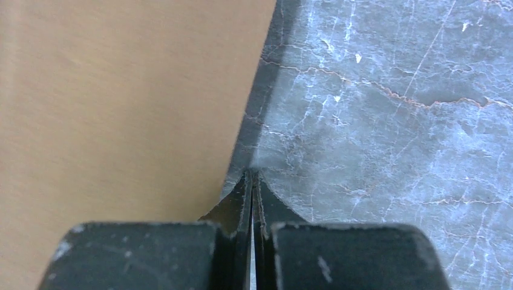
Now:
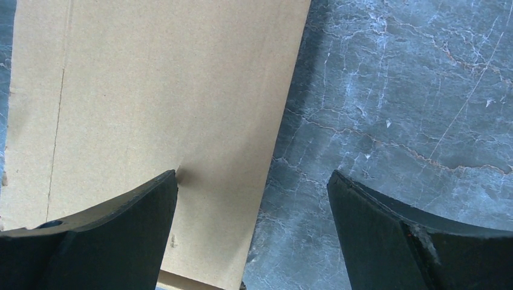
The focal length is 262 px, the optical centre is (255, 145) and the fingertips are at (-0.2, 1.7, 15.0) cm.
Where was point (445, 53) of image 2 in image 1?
out of view
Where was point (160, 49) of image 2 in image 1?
out of view
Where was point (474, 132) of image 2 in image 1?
[450, 62]
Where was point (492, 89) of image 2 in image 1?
[469, 9]
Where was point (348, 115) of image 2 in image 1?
[312, 51]
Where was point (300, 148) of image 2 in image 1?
[260, 95]
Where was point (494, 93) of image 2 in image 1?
[471, 14]
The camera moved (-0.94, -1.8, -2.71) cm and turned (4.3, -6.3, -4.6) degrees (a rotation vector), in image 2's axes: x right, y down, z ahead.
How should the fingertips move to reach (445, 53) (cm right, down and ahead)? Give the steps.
Same point in image 1: out of view, so can't triangulate
Depth ≈ 15.5 cm
Right of the camera ≈ 11.4 cm
Down from the camera ≈ -5.5 cm
Offset = (right, down, depth) − fingertips = (11.4, -5.5, 15.5) − (-0.2, 1.7, 15.0) = (11.6, -7.2, 0.5) cm
Between the fingers? no
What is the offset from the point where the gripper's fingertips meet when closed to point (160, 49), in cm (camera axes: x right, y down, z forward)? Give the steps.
Same point in image 1: out of view, so can't triangulate
Depth ≈ 14.5 cm
Right of the camera = (x − centre x) × depth / focal length = (160 − 255) × 14.5 / 262 = -5.3 cm
Down from the camera = (y − centre y) × depth / focal length = (49 − 145) × 14.5 / 262 = -5.3 cm
Offset = (right, down, depth) − fingertips = (-5.3, -5.3, 14.5) − (-0.2, 1.7, 15.0) = (-5.1, -7.0, -0.5) cm
Between the fingers? no
